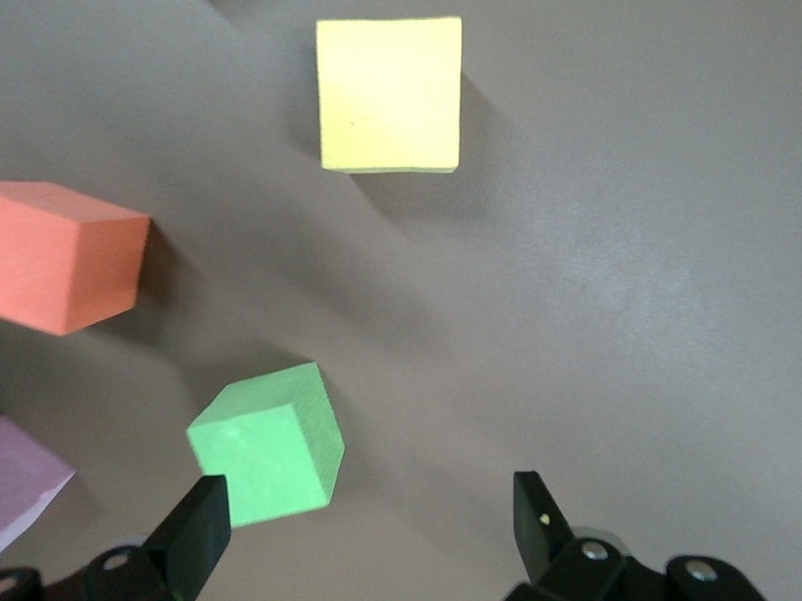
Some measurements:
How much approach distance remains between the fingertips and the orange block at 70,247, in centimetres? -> 6.9 cm
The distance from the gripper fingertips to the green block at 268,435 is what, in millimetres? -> 98 mm
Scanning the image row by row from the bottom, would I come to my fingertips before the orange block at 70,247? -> yes
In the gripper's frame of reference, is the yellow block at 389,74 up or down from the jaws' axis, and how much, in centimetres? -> up by 14.9 cm
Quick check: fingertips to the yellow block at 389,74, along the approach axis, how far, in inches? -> 2.2 in
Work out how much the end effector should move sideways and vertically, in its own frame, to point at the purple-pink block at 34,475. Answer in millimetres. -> left by 217 mm, down by 62 mm
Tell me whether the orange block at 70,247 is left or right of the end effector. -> left
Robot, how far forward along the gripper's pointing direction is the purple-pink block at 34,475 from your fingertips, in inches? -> 5.1 in
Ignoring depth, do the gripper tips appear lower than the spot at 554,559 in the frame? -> no
